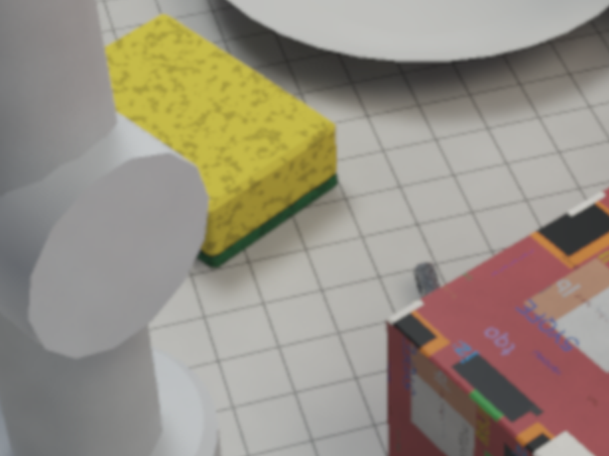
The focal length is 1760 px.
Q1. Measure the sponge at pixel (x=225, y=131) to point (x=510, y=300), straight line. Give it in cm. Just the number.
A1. 15.4

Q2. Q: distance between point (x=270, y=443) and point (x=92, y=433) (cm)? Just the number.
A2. 8.5

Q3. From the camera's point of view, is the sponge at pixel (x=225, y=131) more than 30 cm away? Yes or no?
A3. Yes

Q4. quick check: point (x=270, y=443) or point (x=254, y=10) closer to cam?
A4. point (x=270, y=443)

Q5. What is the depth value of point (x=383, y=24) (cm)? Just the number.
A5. 71.0

